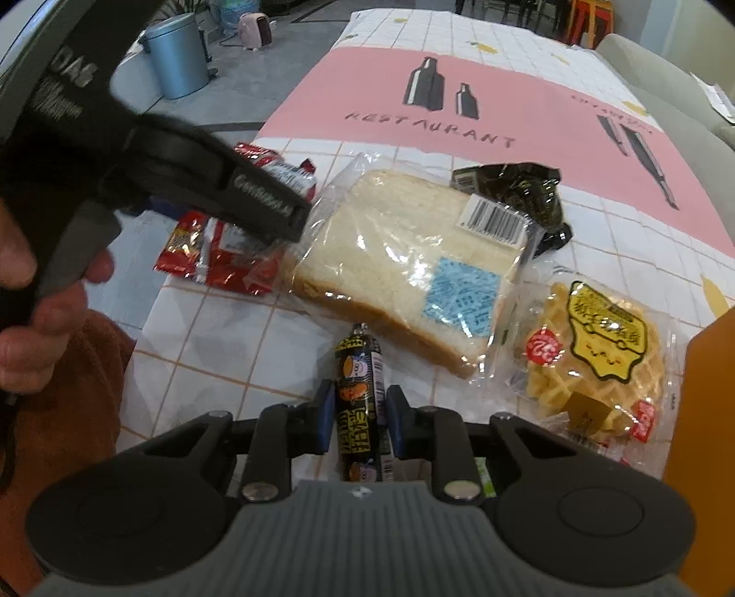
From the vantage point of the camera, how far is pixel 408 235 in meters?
0.166

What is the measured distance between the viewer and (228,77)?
3.955 feet

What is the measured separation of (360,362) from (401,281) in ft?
0.150

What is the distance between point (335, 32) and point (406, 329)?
7.000 ft

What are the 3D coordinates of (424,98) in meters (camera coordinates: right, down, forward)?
(0.059, -0.210, 0.292)

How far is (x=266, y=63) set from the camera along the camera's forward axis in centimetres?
126.2

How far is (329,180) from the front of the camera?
0.225m

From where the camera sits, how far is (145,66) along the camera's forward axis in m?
0.980

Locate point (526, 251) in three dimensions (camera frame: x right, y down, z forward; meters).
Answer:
(0.083, -0.029, 0.161)

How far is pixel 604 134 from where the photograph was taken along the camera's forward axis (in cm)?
28.9

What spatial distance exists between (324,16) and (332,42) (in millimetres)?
826

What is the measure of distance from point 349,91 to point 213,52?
1.963 metres

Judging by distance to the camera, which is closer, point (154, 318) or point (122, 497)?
point (122, 497)

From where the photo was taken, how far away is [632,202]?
230 mm

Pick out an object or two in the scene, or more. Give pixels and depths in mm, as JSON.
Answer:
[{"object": "tablecloth", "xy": [220, 350], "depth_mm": 165}, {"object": "black sausage stick", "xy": [360, 400], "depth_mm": 123}]

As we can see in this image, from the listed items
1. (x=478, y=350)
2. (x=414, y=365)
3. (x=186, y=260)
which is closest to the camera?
(x=478, y=350)

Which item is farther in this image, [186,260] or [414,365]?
[186,260]

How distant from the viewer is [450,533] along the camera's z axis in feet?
0.145
